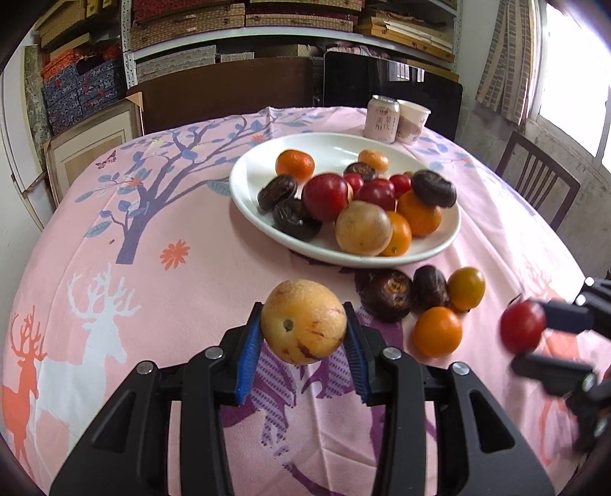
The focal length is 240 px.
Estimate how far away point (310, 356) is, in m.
0.092
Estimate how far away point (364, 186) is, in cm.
21.0
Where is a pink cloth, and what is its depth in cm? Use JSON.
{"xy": [126, 281], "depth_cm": 17.1}
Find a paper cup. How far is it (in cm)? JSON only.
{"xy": [412, 119], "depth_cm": 36.9}
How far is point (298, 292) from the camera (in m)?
0.101
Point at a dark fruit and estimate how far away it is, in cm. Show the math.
Pixel: (281, 188)
Edges: (259, 203), (296, 179)
Span in pixels = sqrt((296 - 259)^2 + (203 - 179)^2) = 44 px
Real span: about 4.0 cm
Depth = focal length * real span / span in pixels = 240 * 4.0 / 44 = 21.8 cm
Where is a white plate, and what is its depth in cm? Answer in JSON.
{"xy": [332, 150], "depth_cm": 32.3}
